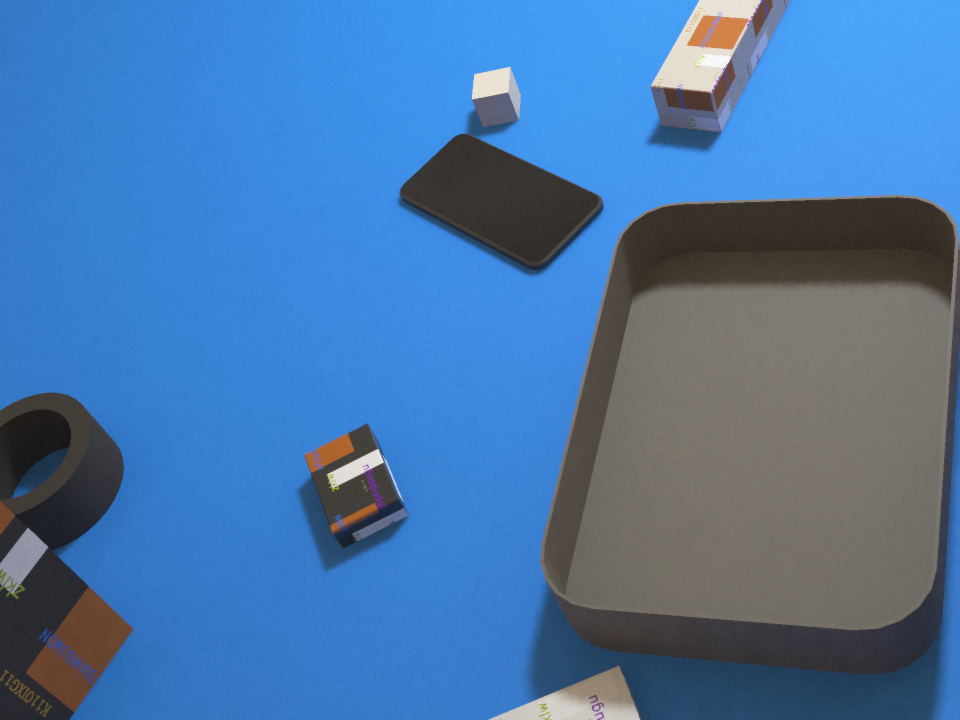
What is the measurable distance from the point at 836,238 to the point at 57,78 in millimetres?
806

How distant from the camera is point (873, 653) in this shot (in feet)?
2.425

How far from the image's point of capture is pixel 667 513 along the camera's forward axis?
855 millimetres

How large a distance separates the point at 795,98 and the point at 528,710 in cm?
50.9

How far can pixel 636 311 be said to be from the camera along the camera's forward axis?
96.1cm

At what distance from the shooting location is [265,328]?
1.067 m

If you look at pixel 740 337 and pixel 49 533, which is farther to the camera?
pixel 49 533

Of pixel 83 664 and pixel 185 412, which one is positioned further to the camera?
pixel 185 412

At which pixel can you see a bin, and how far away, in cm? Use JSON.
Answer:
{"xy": [766, 436], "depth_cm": 86.7}

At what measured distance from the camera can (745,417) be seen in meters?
0.881

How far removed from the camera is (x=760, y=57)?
108.2cm

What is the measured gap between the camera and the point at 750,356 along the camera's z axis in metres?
0.908

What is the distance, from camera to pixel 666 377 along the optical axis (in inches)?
36.17

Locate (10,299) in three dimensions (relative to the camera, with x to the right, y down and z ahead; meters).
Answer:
(-0.394, -0.051, 1.183)

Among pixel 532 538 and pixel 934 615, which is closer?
pixel 934 615

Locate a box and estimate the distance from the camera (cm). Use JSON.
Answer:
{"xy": [355, 486], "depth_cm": 91.9}

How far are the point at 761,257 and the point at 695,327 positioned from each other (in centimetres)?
7.1

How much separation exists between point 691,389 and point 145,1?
78.6 cm

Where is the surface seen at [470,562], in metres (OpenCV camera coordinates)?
(-0.006, 0.126, 0.881)
